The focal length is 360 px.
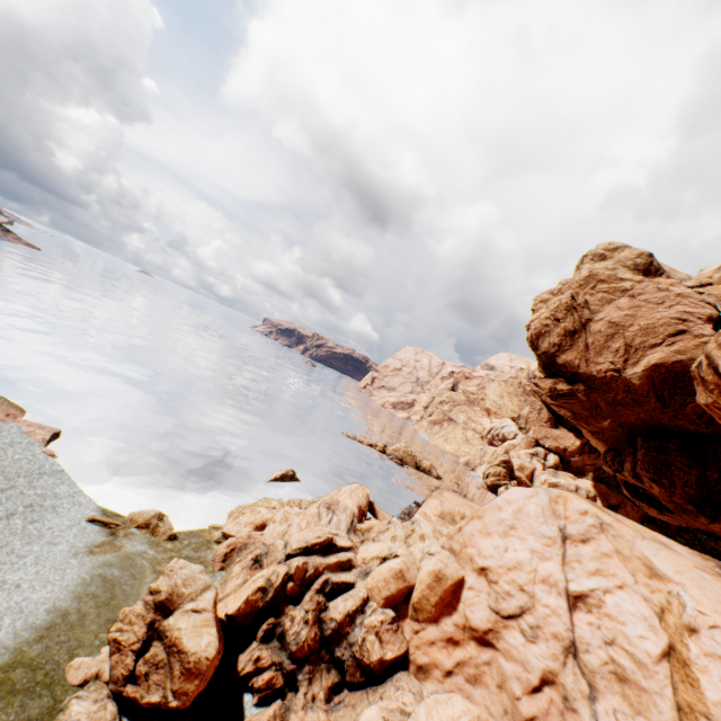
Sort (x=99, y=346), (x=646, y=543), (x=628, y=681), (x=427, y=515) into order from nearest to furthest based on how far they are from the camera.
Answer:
(x=628, y=681)
(x=646, y=543)
(x=427, y=515)
(x=99, y=346)

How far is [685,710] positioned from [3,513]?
72.6 ft

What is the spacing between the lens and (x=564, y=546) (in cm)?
1177

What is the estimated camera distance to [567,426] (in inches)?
3140

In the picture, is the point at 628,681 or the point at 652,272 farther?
the point at 652,272

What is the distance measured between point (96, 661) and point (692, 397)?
42449mm

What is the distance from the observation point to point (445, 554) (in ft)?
43.9

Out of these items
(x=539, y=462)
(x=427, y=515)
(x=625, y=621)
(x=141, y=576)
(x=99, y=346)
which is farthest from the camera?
(x=539, y=462)

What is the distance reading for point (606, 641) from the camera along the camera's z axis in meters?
10.1

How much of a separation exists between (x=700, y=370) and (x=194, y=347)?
255 ft

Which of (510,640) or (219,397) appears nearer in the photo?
(510,640)

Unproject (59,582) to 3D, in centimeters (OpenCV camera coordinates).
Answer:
(-1023, 755, 1223)

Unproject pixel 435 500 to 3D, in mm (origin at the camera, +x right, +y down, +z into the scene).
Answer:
(3672, 6875, 17672)

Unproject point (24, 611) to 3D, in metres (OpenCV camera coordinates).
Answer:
(-10.10, 7.53, 10.83)

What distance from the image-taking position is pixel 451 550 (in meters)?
13.5

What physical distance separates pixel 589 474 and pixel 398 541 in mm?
72198

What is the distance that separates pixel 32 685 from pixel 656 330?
143 feet

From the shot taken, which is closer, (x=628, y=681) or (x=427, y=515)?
(x=628, y=681)

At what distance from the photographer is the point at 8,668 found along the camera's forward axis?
931cm

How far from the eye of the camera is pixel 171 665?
10180 mm

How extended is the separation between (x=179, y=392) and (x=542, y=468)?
213ft

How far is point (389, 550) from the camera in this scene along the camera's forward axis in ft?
49.1

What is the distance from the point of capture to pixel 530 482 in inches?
2697
